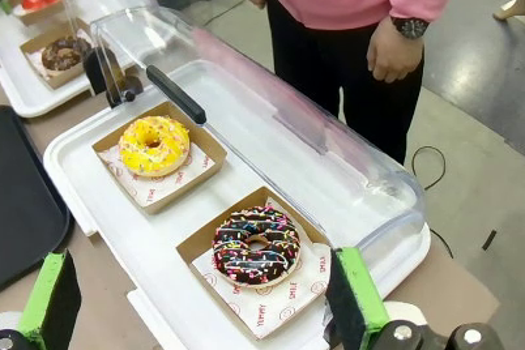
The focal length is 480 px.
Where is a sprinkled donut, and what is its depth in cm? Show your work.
Pixel: (246, 265)
Opposite edges: (213, 246), (299, 246)
Apparent span = 299 - 213 = 86 px
Real span: about 9.3 cm
Distance from the camera = focal length * real span / apparent span = 480 * 9.3 / 86 = 51.9 cm
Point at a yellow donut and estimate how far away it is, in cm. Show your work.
Pixel: (156, 141)
Opposite edges: (119, 146), (188, 146)
Apparent span = 188 - 119 = 69 px
Real span: about 9.1 cm
Distance from the camera = focal length * real span / apparent span = 480 * 9.1 / 69 = 63.3 cm
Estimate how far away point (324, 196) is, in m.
0.536
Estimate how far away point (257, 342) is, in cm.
44.6
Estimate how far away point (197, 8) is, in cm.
241.7
